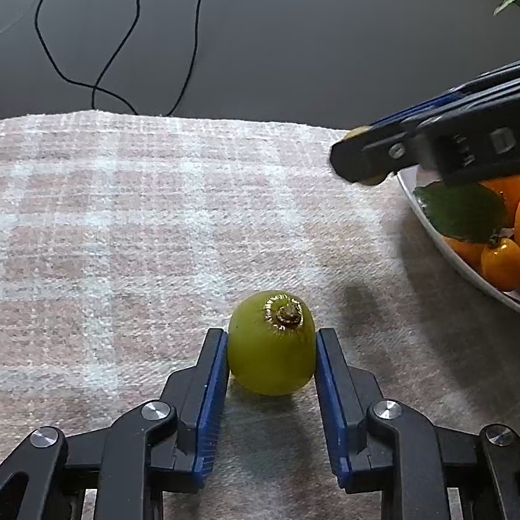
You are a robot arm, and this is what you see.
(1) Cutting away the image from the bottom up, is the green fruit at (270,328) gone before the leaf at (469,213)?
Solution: yes
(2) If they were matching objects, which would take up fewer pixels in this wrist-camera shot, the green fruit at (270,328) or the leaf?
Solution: the leaf
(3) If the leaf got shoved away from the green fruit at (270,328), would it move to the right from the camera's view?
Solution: yes
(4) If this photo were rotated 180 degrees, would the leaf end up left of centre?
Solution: yes
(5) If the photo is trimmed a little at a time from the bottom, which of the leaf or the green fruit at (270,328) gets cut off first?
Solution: the green fruit
